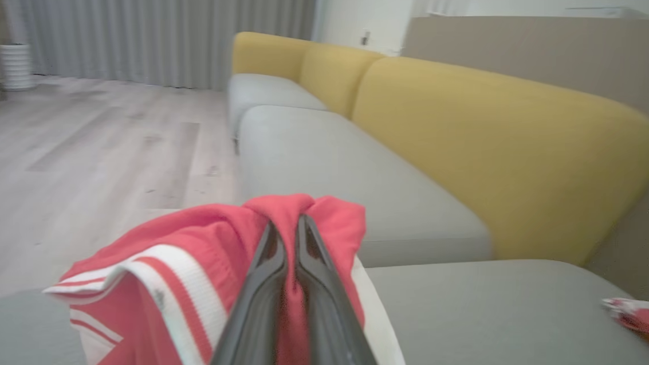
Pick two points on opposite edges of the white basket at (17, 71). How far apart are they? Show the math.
Real size: about 35.4 cm
Opposite edges: (14, 45), (20, 90)
Size in the image = sqrt((20 - 14)^2 + (90 - 45)^2) = 45 px
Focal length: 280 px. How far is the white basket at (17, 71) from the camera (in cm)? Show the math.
Depth = focal length * real size / size in the image = 280 * 35.4 / 45 = 220.3 cm
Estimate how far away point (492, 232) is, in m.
0.753
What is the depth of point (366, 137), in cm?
120.5
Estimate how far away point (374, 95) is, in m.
1.369
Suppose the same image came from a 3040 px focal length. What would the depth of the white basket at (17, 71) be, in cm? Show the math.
Depth = focal length * real size / size in the image = 3040 * 35.4 / 45 = 2391.5 cm
